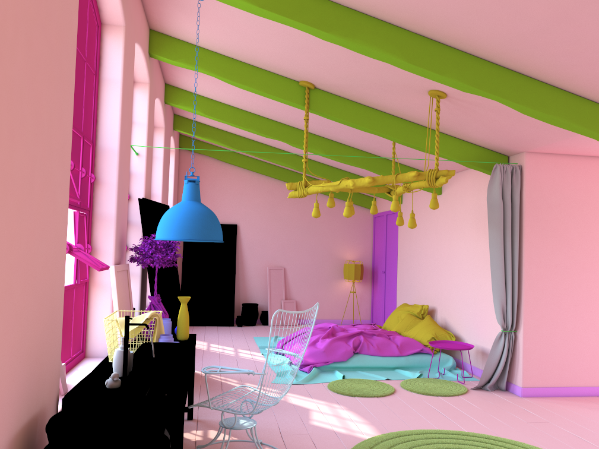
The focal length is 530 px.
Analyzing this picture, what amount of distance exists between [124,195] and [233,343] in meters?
5.01

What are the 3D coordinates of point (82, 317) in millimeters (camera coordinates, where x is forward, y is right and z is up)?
(4279, -1768, -756)

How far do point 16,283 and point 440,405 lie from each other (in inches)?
189

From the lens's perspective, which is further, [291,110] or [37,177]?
[291,110]

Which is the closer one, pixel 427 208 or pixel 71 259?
pixel 71 259

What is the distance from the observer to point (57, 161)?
271cm

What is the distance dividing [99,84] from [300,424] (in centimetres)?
356

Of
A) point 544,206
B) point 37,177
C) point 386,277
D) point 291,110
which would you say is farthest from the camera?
point 386,277

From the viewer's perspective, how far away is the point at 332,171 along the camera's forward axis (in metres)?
10.2

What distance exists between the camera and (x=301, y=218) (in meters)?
12.0

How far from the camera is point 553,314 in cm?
634

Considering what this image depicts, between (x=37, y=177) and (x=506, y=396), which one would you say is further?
(x=506, y=396)

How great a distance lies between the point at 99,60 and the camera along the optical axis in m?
4.47

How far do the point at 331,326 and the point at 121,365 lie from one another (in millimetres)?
5454

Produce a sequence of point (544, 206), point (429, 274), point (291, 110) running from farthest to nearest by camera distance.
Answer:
1. point (429, 274)
2. point (291, 110)
3. point (544, 206)

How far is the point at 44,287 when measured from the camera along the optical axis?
2582 millimetres

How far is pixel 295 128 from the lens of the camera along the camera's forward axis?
8309 millimetres

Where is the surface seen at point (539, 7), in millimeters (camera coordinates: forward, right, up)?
(3588, 1629, 1474)

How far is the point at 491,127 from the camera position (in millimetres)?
5948

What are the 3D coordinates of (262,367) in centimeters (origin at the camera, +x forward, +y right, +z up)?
(738, -53, -201)

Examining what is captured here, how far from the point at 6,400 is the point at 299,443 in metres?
2.88

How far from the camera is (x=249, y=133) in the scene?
9.59 metres

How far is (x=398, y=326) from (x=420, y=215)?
7.10 ft
